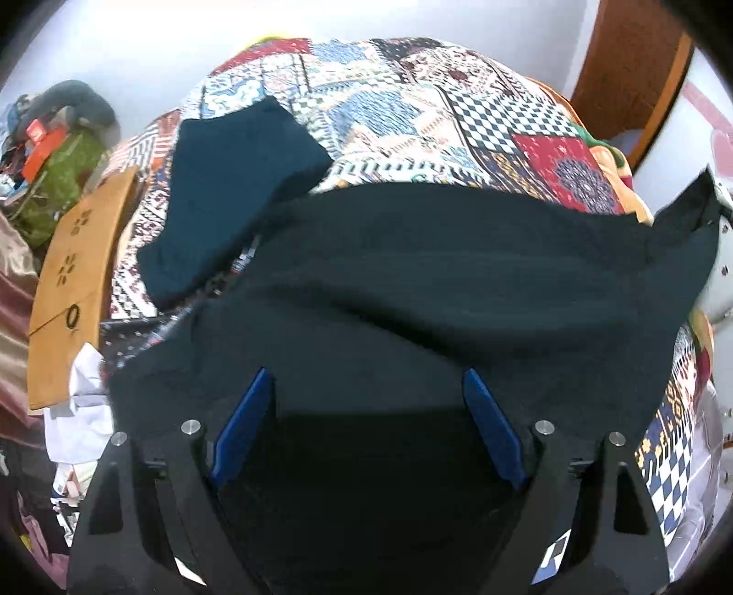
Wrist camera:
Query: Find the depth of the patchwork quilt @ (412, 105). I need it in centimeters.
Result: I'd estimate 29.5 cm.
Query: camera to the dark teal cloth @ (228, 202) distance pls
I need it in centimeters.
Result: 27.0 cm from the camera.
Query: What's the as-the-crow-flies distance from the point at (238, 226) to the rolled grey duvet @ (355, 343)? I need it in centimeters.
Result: I can't find the rolled grey duvet in this picture.
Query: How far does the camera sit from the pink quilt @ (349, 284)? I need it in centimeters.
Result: This photo doesn't show any pink quilt.
Query: Next, the distance between the point at (326, 84) and the point at (451, 452). I need it in centimeters.
Result: About 56.5 cm apart.
